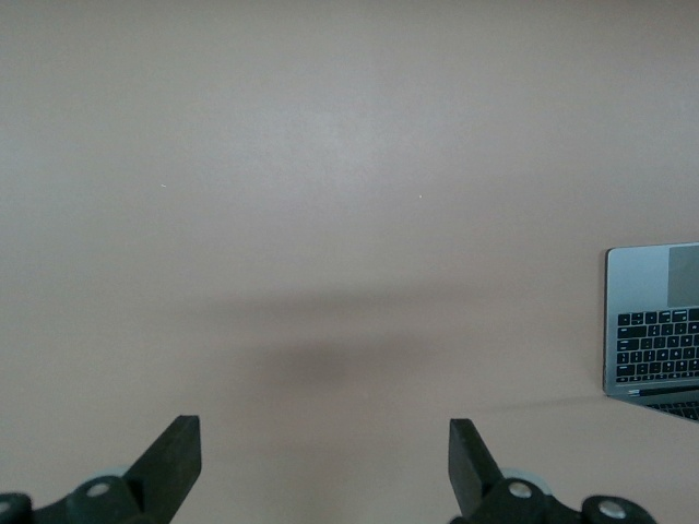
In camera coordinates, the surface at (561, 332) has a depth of fifty-eight centimetres.
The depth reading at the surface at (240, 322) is fifty-six centimetres.
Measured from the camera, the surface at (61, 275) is fifty-four centimetres away.
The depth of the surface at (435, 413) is fifty-nine centimetres.
